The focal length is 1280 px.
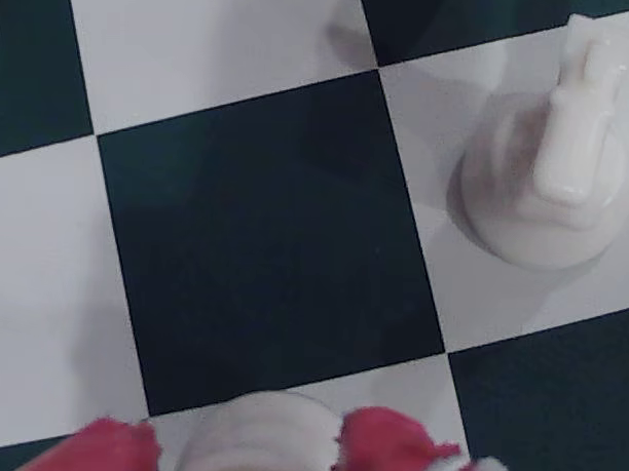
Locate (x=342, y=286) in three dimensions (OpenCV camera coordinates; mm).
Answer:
(4, 6, 160)

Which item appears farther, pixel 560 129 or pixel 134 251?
pixel 134 251

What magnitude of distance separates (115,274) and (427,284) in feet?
0.130

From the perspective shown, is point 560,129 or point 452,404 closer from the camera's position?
point 560,129

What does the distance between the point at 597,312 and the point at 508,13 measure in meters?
0.041

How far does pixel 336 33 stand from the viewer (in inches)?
6.53

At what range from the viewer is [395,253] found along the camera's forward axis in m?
0.160

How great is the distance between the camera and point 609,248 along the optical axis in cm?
15.8

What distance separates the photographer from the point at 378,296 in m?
0.159

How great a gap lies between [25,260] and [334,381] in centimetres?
4.3

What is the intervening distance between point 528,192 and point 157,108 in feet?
0.175

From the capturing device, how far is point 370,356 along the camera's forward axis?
6.22 inches

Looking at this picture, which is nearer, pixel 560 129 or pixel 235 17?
pixel 560 129

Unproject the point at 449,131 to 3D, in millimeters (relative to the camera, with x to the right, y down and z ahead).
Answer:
(17, -13, 162)

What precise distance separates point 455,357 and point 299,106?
1.51 inches

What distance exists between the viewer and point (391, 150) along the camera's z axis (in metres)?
0.162

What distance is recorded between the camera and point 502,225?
0.152 metres

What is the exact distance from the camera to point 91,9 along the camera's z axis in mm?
169

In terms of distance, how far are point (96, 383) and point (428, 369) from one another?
0.042 metres

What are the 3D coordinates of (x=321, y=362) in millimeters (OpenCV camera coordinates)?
(1, 16, 158)

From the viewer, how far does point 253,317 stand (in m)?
0.160
